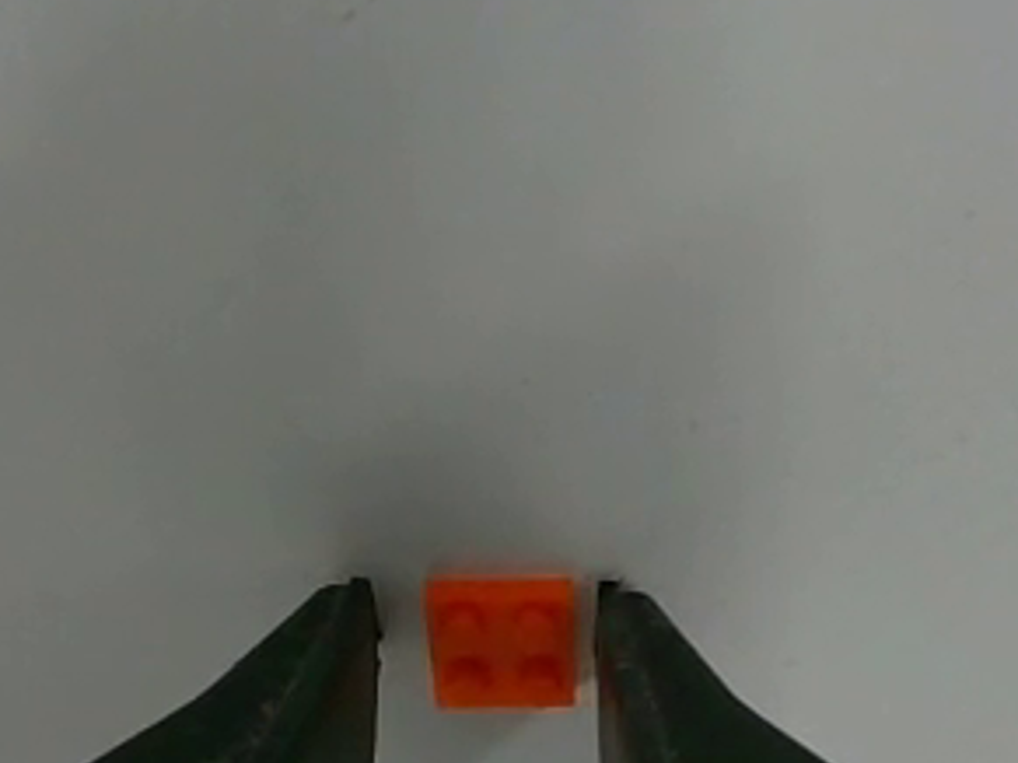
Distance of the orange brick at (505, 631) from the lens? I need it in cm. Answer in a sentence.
The distance from the camera to the orange brick at (505, 631) is 14.6 centimeters.
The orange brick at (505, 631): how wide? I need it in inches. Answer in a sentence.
To fit around the orange brick at (505, 631), the fingers should spread 0.6 inches.
